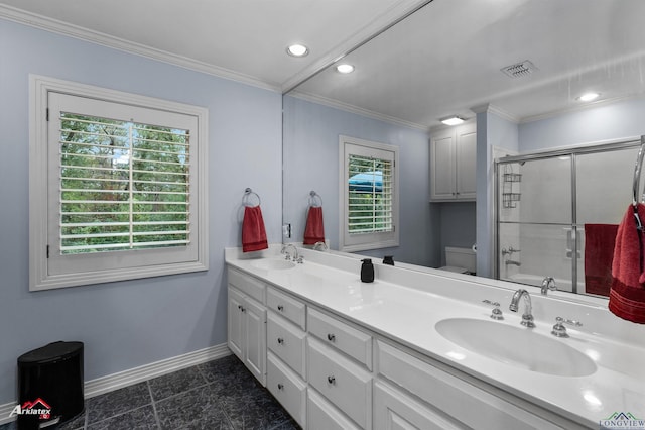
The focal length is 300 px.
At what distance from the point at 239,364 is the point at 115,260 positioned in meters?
1.22

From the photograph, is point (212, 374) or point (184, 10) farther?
point (212, 374)

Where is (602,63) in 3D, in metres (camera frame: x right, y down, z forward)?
(1.02, -0.55, 1.09)

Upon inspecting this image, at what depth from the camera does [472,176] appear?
1.47 meters

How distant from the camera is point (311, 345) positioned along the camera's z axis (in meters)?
1.49

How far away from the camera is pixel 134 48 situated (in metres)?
2.13

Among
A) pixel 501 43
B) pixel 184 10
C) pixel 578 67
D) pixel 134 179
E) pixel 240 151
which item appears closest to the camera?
pixel 578 67

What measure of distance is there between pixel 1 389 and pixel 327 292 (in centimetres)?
201

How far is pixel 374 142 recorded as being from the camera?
2.04 meters

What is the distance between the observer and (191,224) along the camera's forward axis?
2.38 metres

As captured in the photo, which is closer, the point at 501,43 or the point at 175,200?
the point at 501,43

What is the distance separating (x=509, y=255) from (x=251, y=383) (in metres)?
1.88

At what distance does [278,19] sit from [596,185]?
1834 millimetres

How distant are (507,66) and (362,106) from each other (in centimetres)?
97

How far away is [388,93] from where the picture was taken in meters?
1.91

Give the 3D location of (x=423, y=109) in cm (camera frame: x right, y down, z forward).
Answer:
(57, -59, 168)

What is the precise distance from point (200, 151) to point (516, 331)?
235 centimetres

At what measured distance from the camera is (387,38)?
1835 mm

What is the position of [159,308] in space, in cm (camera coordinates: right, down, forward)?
(-124, 71, 228)

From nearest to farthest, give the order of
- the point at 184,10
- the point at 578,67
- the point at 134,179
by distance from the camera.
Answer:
the point at 578,67 < the point at 184,10 < the point at 134,179

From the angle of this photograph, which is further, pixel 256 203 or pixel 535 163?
pixel 256 203

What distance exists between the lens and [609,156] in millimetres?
1063

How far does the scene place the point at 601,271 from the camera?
1.10 m
